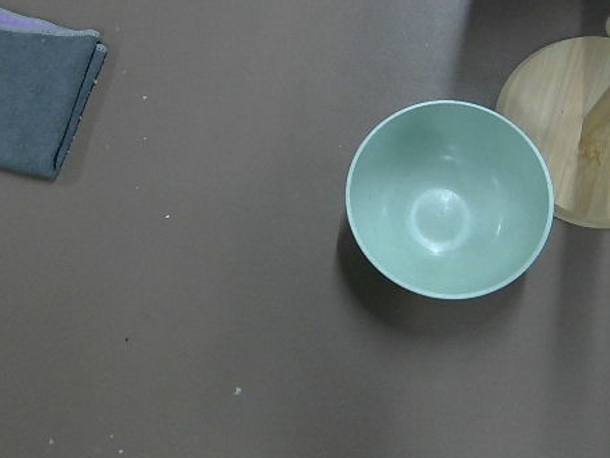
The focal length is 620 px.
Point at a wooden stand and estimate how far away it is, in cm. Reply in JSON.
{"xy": [606, 108], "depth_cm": 41.1}
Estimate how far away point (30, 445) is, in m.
0.427
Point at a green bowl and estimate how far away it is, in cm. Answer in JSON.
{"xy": [451, 202], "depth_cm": 45.1}
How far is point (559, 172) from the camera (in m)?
0.453
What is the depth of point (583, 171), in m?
0.452
